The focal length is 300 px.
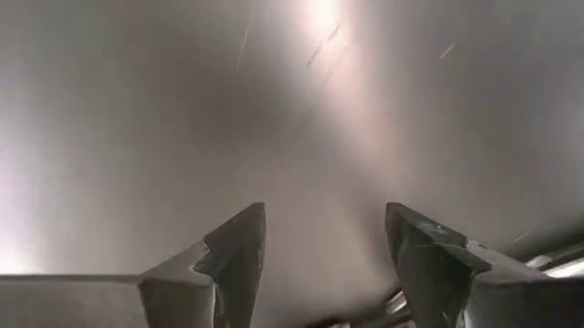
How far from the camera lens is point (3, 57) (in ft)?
0.534

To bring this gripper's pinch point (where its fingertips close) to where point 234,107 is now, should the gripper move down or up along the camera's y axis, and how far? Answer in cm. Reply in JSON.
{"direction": "up", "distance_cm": 5.4}

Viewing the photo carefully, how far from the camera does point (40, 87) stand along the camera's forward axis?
168mm

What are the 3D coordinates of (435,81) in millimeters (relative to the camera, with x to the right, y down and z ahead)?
(92, -55, 193)

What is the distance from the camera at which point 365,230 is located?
0.220 metres

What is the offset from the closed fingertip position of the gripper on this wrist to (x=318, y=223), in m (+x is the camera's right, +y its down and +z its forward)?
(0.006, 0.023, 0.101)

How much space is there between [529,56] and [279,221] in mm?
202

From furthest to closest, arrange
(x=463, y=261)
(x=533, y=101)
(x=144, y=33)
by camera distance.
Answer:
(x=533, y=101) → (x=144, y=33) → (x=463, y=261)

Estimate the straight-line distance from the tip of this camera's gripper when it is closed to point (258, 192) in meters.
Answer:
0.098

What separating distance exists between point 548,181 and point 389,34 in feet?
0.560

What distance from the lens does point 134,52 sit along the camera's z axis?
0.169 meters

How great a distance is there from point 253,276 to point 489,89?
0.203m

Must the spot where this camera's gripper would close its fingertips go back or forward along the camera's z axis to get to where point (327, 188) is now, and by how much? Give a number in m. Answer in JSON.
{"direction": "forward", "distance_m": 0.095}

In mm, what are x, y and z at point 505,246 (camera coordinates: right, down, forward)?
(171, 66, 238)

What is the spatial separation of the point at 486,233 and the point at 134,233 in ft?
0.870

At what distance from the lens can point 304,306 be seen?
0.228 m

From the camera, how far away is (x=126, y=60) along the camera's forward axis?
169 millimetres

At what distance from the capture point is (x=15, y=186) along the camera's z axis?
7.14 inches

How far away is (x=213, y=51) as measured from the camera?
174 millimetres

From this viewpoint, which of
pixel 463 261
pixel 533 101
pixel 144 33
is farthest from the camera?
pixel 533 101

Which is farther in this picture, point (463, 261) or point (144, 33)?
point (144, 33)

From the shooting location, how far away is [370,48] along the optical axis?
0.182 m

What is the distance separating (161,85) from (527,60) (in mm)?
238

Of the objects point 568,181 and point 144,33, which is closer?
point 144,33

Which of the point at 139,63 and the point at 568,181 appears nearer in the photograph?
the point at 139,63

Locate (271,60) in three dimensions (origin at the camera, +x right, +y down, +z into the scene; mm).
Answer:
(-14, -63, 178)

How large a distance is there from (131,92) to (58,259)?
0.126 metres
